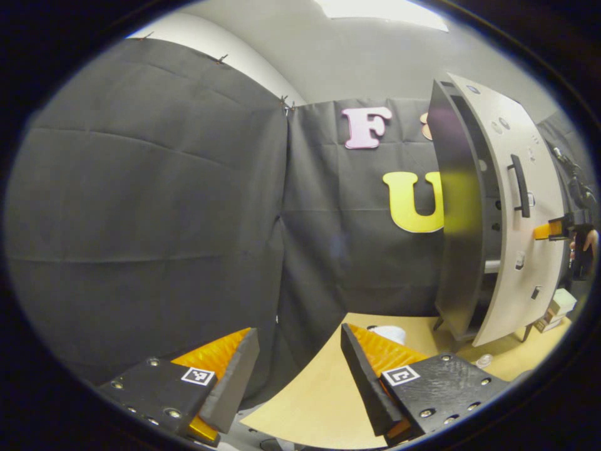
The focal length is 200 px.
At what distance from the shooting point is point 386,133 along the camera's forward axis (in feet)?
3.172

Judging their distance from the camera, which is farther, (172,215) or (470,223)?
(172,215)

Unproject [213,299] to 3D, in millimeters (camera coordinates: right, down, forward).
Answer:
(-334, 321, 673)

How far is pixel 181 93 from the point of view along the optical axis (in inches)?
20.45

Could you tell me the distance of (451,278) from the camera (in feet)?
1.746

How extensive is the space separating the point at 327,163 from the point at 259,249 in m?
0.645

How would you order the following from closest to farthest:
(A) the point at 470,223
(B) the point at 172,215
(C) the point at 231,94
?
(A) the point at 470,223 < (B) the point at 172,215 < (C) the point at 231,94

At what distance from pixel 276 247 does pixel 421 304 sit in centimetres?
83.8

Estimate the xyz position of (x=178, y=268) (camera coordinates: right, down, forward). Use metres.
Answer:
(-0.404, 0.160, 0.563)

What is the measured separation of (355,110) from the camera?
3.425ft

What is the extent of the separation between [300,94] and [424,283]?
10.227 feet

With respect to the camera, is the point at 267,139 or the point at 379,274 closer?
the point at 379,274

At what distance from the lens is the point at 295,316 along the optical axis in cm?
107.2

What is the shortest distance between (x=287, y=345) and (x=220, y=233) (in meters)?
0.924

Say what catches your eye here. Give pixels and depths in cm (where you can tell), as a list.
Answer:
- desk (320, 401)
- cabinet (456, 250): 51.2 cm
- dark bar handle (521, 185)

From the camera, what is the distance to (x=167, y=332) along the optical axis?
46.9 cm

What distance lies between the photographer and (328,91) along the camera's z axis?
2321mm

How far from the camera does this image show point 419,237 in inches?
32.74
